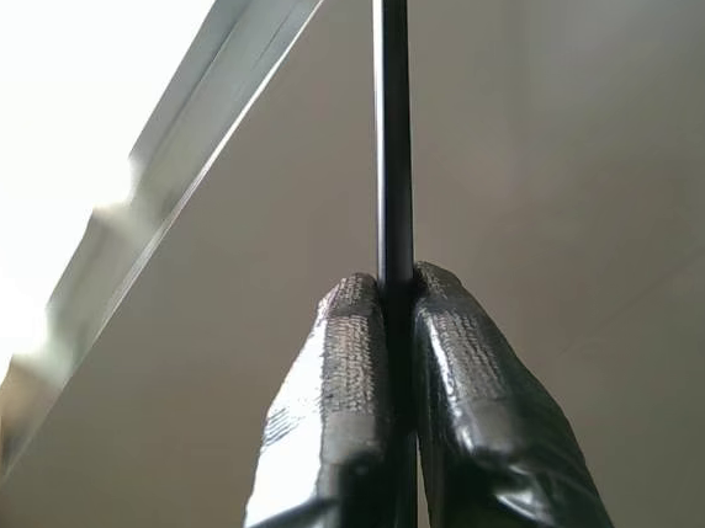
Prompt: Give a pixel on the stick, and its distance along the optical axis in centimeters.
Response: [392, 112], 9.6 cm

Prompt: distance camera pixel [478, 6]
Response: 22.2 cm

